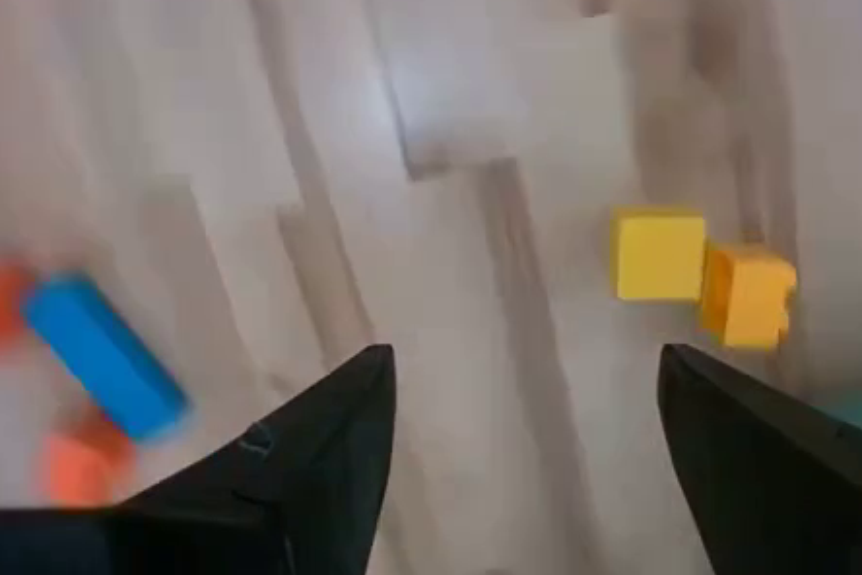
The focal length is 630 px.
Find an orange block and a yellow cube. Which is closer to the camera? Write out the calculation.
Orange block: at (90, 451), depth ≈ 26.0 cm
Yellow cube: at (661, 232), depth ≈ 22.1 cm
Comparison: 22.1 < 26.0
Answer: yellow cube
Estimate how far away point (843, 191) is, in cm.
24.3
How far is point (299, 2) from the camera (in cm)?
23.5
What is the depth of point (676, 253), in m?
0.22
